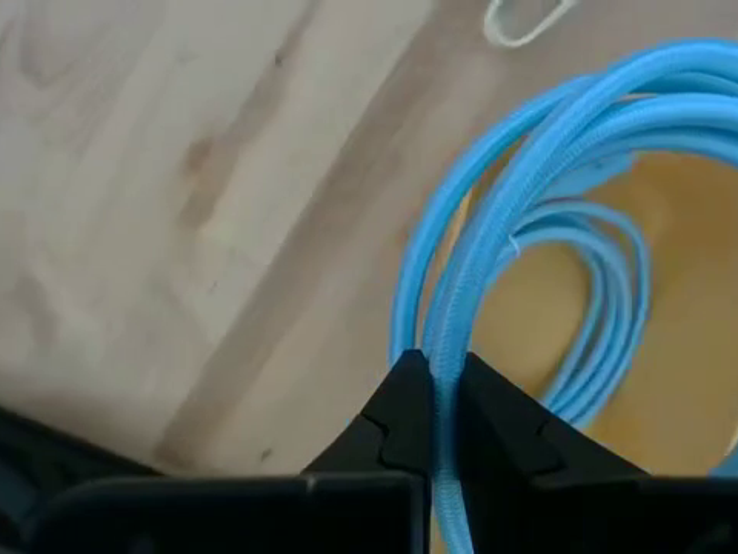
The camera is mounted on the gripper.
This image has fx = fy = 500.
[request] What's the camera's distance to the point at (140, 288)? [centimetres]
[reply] 24.9 centimetres
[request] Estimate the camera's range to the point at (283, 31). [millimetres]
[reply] 226 millimetres
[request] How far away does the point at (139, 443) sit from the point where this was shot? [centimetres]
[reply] 27.2 centimetres
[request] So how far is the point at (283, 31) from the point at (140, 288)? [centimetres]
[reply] 14.0 centimetres
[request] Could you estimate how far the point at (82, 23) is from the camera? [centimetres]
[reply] 21.6 centimetres
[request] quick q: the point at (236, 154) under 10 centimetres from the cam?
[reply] no
